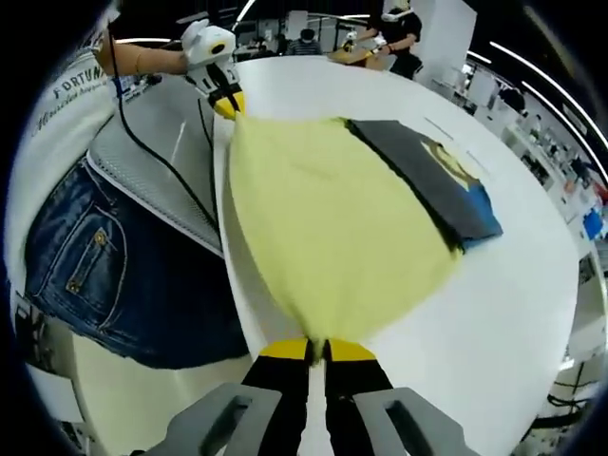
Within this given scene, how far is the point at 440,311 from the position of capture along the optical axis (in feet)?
0.566

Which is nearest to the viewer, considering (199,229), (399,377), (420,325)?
(399,377)

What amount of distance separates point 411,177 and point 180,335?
1.270 feet

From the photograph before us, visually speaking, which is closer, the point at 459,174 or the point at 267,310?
the point at 267,310

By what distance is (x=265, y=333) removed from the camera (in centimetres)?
15.7

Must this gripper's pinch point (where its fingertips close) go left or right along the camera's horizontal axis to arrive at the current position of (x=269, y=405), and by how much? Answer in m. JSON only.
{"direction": "left", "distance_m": 0.025}

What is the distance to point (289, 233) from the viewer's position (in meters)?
0.190

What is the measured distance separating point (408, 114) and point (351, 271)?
53.3 cm

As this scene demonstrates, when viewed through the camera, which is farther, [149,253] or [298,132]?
[298,132]

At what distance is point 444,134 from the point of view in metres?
0.406

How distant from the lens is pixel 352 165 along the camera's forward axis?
269 mm

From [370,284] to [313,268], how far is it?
2.23 inches

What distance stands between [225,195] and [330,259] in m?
0.158

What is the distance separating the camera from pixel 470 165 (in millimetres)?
337

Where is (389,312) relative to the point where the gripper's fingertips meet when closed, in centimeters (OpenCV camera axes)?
(5.8, 0.7, 4.3)

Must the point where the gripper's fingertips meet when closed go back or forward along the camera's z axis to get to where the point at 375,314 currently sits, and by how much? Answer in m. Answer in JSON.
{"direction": "forward", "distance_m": 0.041}

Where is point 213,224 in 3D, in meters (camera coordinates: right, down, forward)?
(-0.117, -0.023, 0.213)

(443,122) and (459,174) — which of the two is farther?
(443,122)

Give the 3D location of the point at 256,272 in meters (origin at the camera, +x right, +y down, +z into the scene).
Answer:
(-0.055, 0.026, 0.186)

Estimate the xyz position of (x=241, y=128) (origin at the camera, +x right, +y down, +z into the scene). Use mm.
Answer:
(-105, -167, 242)

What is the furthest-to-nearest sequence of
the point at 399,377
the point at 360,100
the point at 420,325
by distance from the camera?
the point at 360,100, the point at 420,325, the point at 399,377

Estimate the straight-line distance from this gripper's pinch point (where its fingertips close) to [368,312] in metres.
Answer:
0.056

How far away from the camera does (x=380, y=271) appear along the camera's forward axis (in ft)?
0.618

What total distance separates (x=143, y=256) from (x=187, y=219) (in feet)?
0.200

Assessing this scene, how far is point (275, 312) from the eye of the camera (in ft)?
0.549

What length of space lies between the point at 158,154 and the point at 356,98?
0.533 metres

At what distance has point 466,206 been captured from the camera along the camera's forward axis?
0.811 ft
